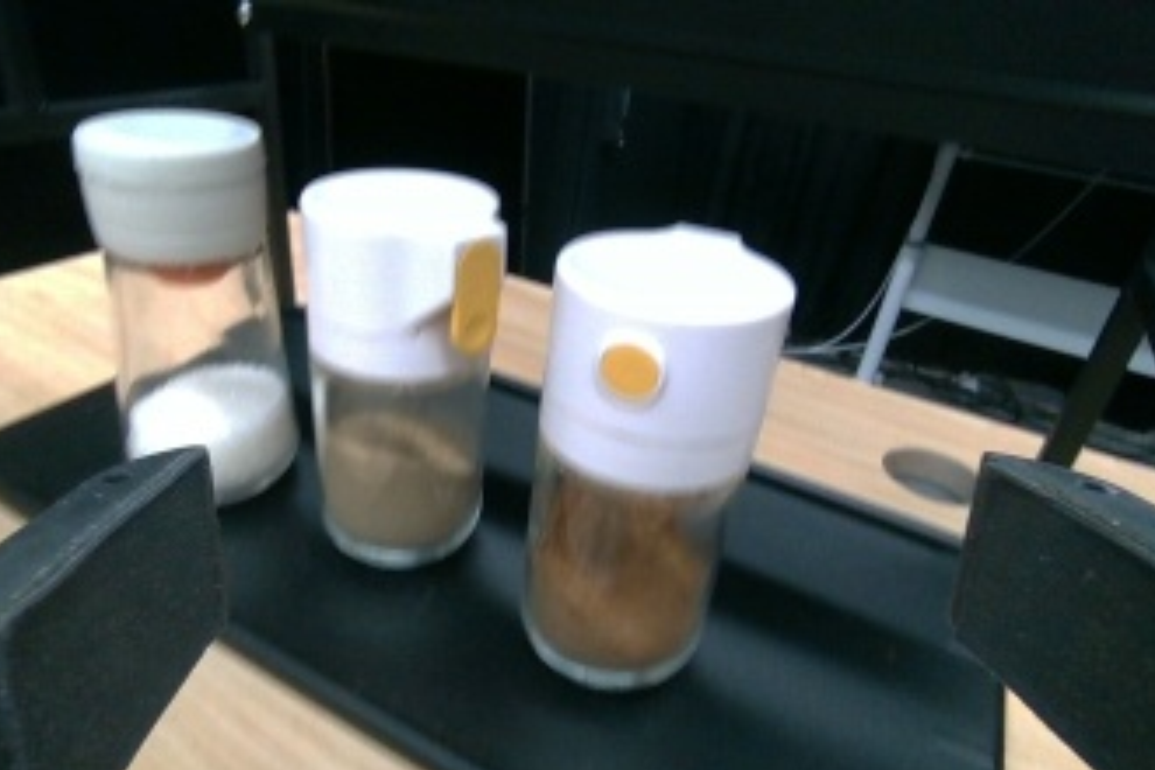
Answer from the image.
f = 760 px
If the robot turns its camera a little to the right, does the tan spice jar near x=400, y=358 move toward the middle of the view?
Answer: no
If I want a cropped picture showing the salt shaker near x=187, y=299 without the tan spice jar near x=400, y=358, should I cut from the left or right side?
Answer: right
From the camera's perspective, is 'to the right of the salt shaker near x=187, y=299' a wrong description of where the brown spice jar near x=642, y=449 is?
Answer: no
